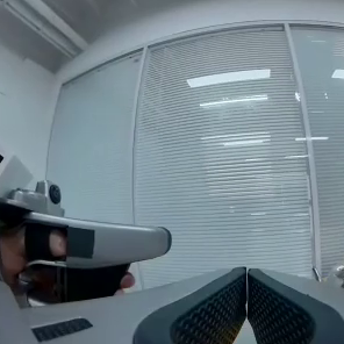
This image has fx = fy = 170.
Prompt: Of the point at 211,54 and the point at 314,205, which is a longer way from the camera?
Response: point at 211,54

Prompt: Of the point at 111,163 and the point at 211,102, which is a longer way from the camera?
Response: point at 111,163

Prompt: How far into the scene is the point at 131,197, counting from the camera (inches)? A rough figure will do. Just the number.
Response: 46

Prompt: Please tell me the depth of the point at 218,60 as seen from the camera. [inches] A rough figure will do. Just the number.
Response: 42

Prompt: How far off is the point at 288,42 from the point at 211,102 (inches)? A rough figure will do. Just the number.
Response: 28

